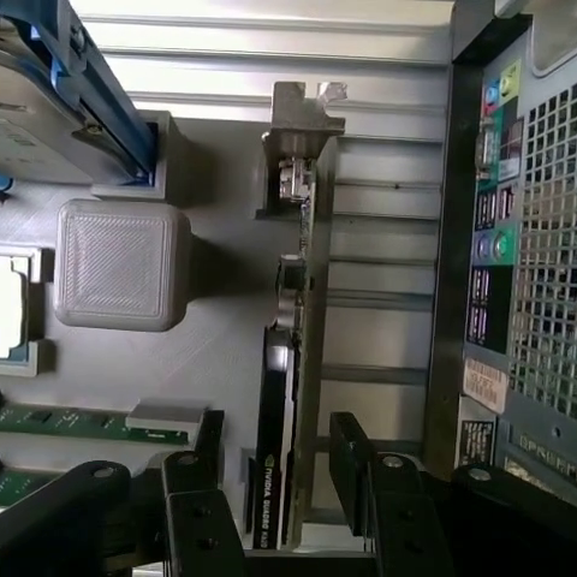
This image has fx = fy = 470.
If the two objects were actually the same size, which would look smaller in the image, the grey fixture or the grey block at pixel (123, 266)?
the grey fixture

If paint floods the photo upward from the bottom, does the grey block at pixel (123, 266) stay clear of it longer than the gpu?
yes

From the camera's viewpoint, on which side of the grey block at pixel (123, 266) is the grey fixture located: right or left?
right

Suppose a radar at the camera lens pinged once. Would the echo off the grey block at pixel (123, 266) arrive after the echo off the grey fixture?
no

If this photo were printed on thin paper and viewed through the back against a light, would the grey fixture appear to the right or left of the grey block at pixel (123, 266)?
left

